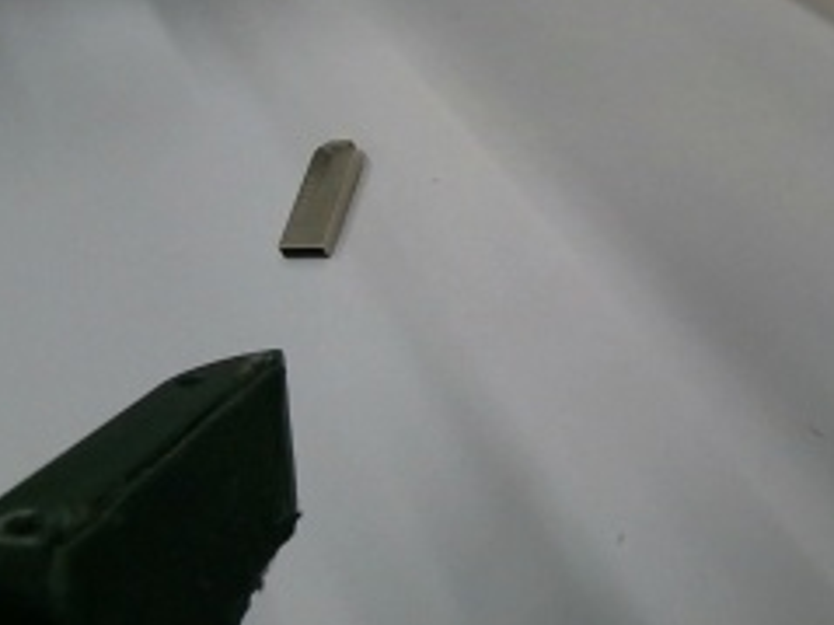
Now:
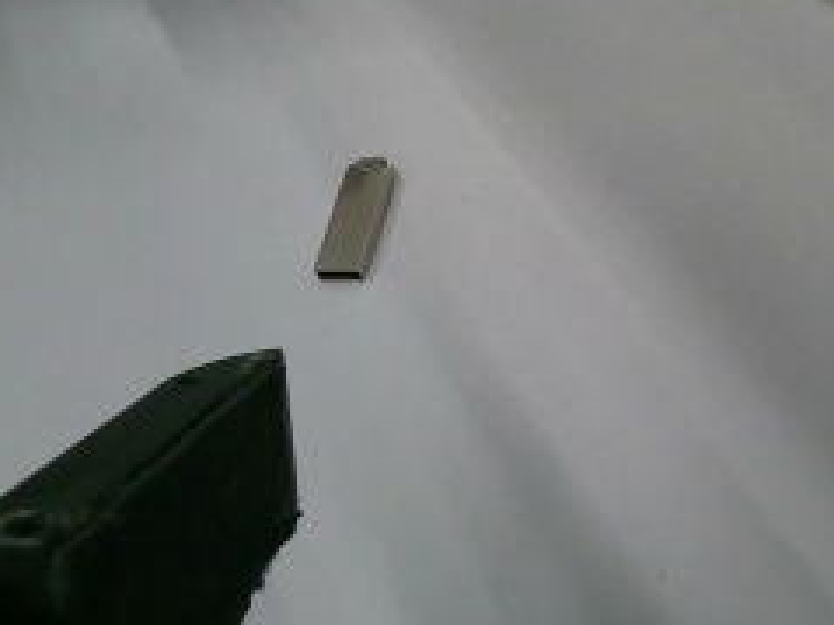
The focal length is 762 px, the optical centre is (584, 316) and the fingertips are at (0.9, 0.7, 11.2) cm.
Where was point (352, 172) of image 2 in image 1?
[319, 154]
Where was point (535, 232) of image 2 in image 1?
[502, 212]
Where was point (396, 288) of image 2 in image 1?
[362, 265]
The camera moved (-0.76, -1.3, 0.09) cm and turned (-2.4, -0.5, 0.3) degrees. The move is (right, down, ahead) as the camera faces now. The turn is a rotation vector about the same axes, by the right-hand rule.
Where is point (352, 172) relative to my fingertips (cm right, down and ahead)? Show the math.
Same point in image 1: (319, 154)
Lens distortion: small
Without the rotation = (319, 154) rotated by (2.4, 0.5, -0.3) degrees = (323, 122)
Shift in y = 122 - 172 = -50 px
Pixels from centre = 122 - 316 = -194 px
Depth = (focal length · move down - pixels from centre · move ahead) / shift = (762 · (-1.3) - (-194) · 0.09) / (-50) = (-990.6 - (-17.46)) / (-50) = -973.14 / (-50) = 19.5 cm
Right of the camera = (x - centre x) · depth / focal length = (352 - 584) · 19.5 / 762 = -5.9 cm
Down from the camera = (y - centre y) · depth / focal length = (172 - 316) · 19.5 / 762 = -3.7 cm
Offset = (right, down, depth) - fingertips = (-5.9, -3.7, 19.5) - (0.9, 0.7, 11.2) = (-6.8, -4.4, 8.3) cm
Between the fingers? no
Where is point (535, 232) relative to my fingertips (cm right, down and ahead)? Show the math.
Same point in image 1: (502, 212)
Lens distortion: small
Without the rotation = (502, 212) rotated by (2.4, 0.5, -0.3) degrees = (508, 180)
Shift in y = 180 - 232 = -52 px
Pixels from centre = 180 - 316 = -136 px
Depth = (focal length · move down - pixels from centre · move ahead) / shift = (762 · (-1.3) - (-136) · 0.09) / (-52) = (-990.6 - (-12.24)) / (-52) = -978.36 / (-52) = 18.8 cm
Right of the camera = (x - centre x) · depth / focal length = (535 - 584) · 18.8 / 762 = -1.2 cm
Down from the camera = (y - centre y) · depth / focal length = (232 - 316) · 18.8 / 762 = -2.1 cm
Offset = (right, down, depth) - fingertips = (-1.2, -2.1, 18.8) - (0.9, 0.7, 11.2) = (-2.1, -2.8, 7.6) cm
Between the fingers? no
